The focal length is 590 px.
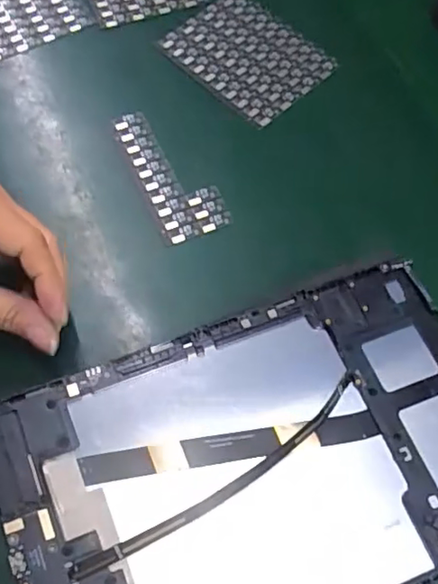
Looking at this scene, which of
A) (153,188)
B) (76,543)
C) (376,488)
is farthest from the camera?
(153,188)

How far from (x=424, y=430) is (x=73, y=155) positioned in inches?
10.40

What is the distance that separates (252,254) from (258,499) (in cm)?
18.1

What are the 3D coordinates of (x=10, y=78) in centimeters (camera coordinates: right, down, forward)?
(-14.2, -14.3, 40.0)

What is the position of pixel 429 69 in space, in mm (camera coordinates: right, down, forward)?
(141, -148, 429)

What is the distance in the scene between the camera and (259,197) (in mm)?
386

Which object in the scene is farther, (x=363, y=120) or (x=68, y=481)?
(x=363, y=120)

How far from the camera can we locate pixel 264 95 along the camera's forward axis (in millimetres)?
407

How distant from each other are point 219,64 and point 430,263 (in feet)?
0.634

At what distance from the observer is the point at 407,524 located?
0.270 m

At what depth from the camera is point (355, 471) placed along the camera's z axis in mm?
279

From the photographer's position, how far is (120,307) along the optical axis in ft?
1.362

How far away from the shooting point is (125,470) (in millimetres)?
269

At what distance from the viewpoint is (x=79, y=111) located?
39.1 cm

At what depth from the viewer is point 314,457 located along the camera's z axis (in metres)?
0.279

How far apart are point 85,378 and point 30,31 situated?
26.9 cm

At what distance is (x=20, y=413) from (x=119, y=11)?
0.304 meters

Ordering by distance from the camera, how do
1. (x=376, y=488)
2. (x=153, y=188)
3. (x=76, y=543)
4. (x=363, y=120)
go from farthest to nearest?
(x=363, y=120), (x=153, y=188), (x=376, y=488), (x=76, y=543)

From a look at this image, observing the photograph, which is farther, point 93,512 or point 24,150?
point 24,150

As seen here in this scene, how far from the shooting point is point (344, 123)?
397 millimetres

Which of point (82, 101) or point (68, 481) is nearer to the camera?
point (68, 481)

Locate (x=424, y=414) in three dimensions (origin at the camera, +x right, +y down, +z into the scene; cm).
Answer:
(10.0, 6.1, 29.4)

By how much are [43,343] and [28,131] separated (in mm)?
169
